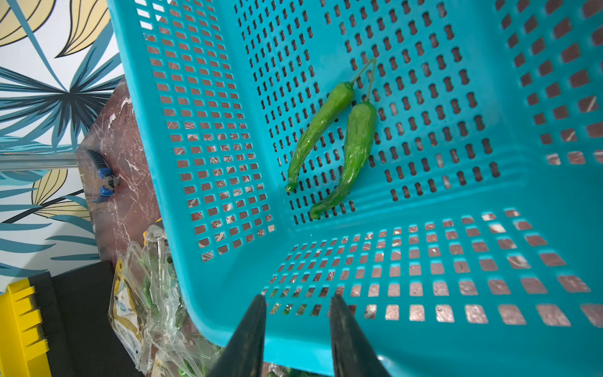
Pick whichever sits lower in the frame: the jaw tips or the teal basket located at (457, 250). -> The jaw tips.
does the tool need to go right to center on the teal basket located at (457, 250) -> Yes.
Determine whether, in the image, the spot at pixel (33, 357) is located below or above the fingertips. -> Below.
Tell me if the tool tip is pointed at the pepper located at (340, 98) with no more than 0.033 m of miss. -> No.
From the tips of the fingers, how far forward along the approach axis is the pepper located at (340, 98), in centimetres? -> 11.8
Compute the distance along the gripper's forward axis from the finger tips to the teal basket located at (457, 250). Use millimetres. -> 33
